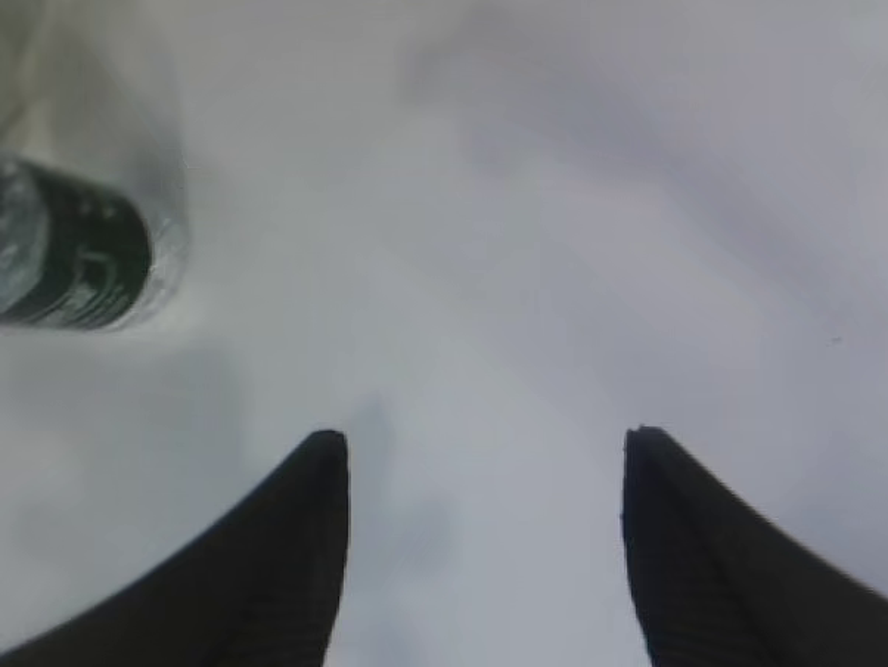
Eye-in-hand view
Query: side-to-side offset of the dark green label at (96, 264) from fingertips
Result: 5.3 inches to the left
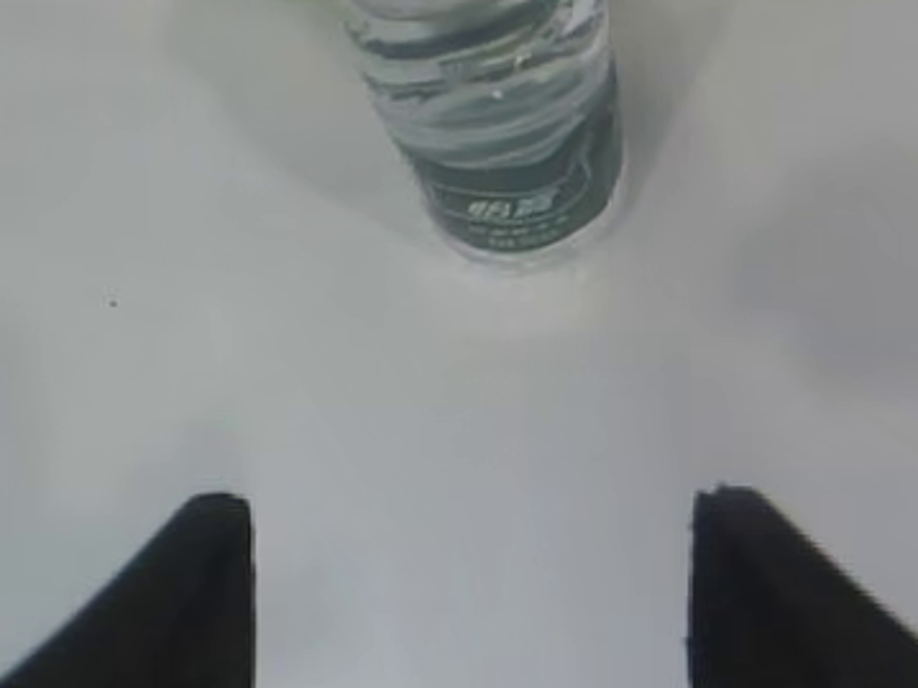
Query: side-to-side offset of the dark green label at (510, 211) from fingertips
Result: 0.5 inches to the right
